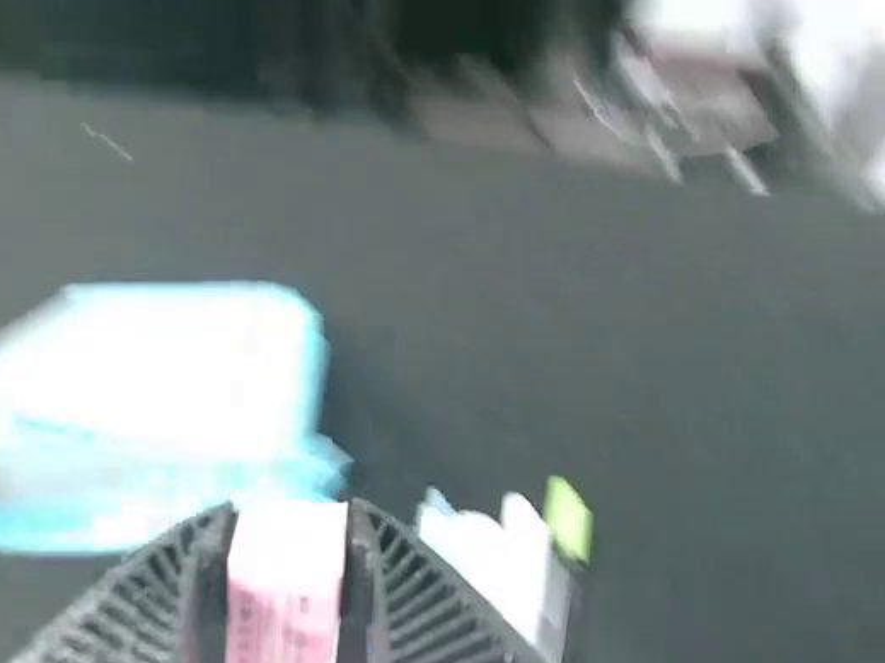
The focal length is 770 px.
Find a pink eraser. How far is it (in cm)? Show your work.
Position in the image: (289, 547)
Edge pixels: (225, 656), (334, 662)
Span in pixels = √((334 − 225)² + (662 − 656)²) = 109 px
Real span ≈ 1.8 cm
Distance from the camera = focal length × real span / span in pixels = 770 × 1.8 / 109 = 12.7 cm
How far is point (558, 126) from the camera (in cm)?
163.5
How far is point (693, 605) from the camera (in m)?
0.321
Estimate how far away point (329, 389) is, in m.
0.387
